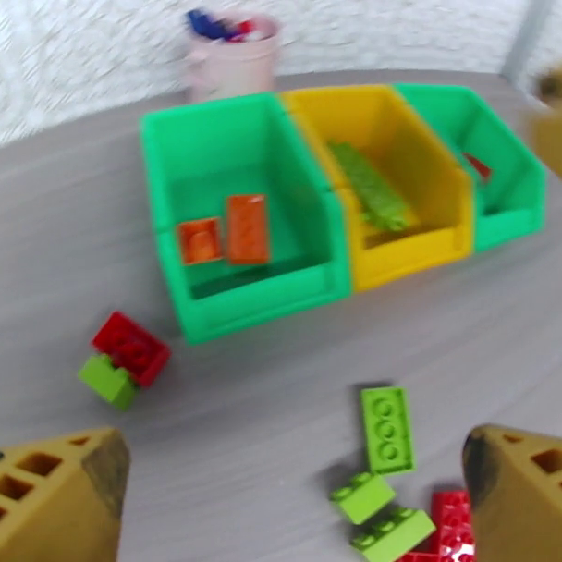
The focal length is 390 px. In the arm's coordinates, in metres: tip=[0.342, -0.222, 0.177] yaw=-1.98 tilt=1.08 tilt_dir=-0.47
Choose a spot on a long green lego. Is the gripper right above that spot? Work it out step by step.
Long green lego: at (368, 493)
Going straight down, the gripper lands at: (257, 481)
Error right in the picture ~ 0.066 m
Error up in the picture ~ -0.011 m
Picture right, in the arm's axes = (cos(yaw), sin(yaw)) = (cos(-1.98), sin(-1.98)) = (-0.398, -0.917)
Picture up, in the arm's axes = (-sin(yaw), cos(yaw)) = (0.917, -0.398)
Move = error right * picture right + error up * picture up = 0.066 * (-0.398, -0.917) + (-0.011) * (0.917, -0.398) = (-0.036, -0.056) m
New position = tip + move = (0.342, -0.222) + (-0.036, -0.056) = (0.306, -0.278) m
Distance to move = sqrt((-0.036)**2 + (-0.056)**2) = 0.067 m
Lined up (within 0.02 m)? 0.067 >= 0.02, so no
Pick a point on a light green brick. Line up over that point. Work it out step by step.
Light green brick: at (112, 383)
Going straight down, the gripper lands at: (257, 481)
Error right in the picture ~ -0.099 m
Error up in the picture ~ 0.052 m
Picture right, in the arm's axes = (cos(yaw), sin(yaw)) = (cos(-1.98), sin(-1.98)) = (-0.398, -0.917)
Picture up, in the arm's axes = (-sin(yaw), cos(yaw)) = (0.917, -0.398)
Move = error right * picture right + error up * picture up = -0.099 * (-0.398, -0.917) + 0.052 * (0.917, -0.398) = (0.087, 0.070) m
New position = tip + move = (0.342, -0.222) + (0.087, 0.070) = (0.429, -0.152) m
Distance to move = sqrt(0.087**2 + 0.070**2) = 0.112 m
Lined up before the move (within 0.02 m)? 0.112 >= 0.02, so no
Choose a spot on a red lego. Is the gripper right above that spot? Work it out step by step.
Red lego: at (132, 348)
Going straight down, the gripper lands at: (257, 481)
Error right in the picture ~ -0.091 m
Error up in the picture ~ 0.082 m
Picture right, in the arm's axes = (cos(yaw), sin(yaw)) = (cos(-1.98), sin(-1.98)) = (-0.398, -0.917)
Picture up, in the arm's axes = (-sin(yaw), cos(yaw)) = (0.917, -0.398)
Move = error right * picture right + error up * picture up = -0.091 * (-0.398, -0.917) + 0.082 * (0.917, -0.398) = (0.111, 0.051) m
New position = tip + move = (0.342, -0.222) + (0.111, 0.051) = (0.453, -0.171) m
Distance to move = sqrt(0.111**2 + 0.051**2) = 0.122 m
Lined up (within 0.02 m)? 0.122 >= 0.02, so no
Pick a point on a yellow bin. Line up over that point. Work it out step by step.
Yellow bin: at (371, 117)
Going straight down, the gripper lands at: (257, 481)
Error right in the picture ~ 0.097 m
Error up in the picture ~ 0.322 m
Picture right, in the arm's axes = (cos(yaw), sin(yaw)) = (cos(-1.98), sin(-1.98)) = (-0.398, -0.917)
Picture up, in the arm's axes = (-sin(yaw), cos(yaw)) = (0.917, -0.398)
Move = error right * picture right + error up * picture up = 0.097 * (-0.398, -0.917) + 0.322 * (0.917, -0.398) = (0.257, -0.217) m
New position = tip + move = (0.342, -0.222) + (0.257, -0.217) = (0.599, -0.439) m
Distance to move = sqrt(0.257**2 + (-0.217)**2) = 0.336 m
Lined up before the move (within 0.02 m)? 0.336 >= 0.02, so no
